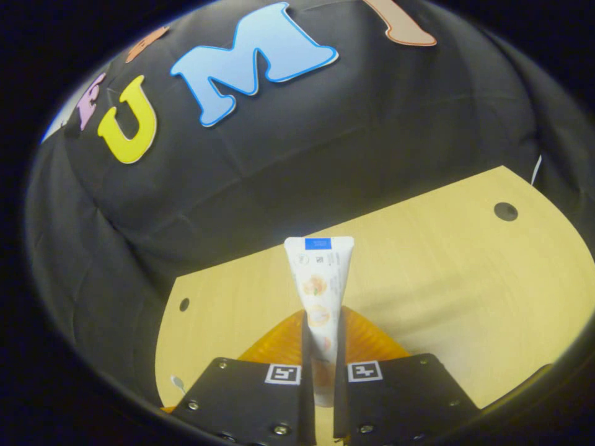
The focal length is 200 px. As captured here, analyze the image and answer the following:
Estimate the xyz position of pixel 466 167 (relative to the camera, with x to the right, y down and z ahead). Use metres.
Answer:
(0.440, -0.176, 0.367)

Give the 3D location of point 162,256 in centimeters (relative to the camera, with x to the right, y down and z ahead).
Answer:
(-51.8, 13.7, 61.9)

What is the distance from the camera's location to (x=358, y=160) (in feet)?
1.372

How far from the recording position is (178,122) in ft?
1.360

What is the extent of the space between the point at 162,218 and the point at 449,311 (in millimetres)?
806

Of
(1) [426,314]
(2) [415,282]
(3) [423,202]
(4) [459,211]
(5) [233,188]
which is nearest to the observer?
(1) [426,314]

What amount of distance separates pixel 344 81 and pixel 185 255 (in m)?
0.767

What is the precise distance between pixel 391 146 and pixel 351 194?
16.8 centimetres

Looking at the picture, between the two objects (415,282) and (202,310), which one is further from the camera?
(202,310)

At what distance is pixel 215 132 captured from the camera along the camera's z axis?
424 mm

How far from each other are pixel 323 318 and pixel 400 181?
1.427ft

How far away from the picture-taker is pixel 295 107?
36.4cm

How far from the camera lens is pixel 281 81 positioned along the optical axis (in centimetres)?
32.6

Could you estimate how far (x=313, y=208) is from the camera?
0.517 meters

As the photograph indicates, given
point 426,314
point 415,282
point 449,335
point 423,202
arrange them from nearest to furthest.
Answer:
point 449,335 < point 426,314 < point 415,282 < point 423,202

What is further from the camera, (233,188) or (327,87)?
(233,188)

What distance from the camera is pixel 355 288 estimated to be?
1.029ft

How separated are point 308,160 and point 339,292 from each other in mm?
388

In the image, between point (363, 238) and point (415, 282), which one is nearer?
point (415, 282)

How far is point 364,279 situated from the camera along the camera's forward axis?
1.044 ft

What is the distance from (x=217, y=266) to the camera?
0.575m

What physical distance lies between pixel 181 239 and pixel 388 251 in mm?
654

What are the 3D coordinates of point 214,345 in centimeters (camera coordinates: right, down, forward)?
(-20.2, 30.9, 34.2)
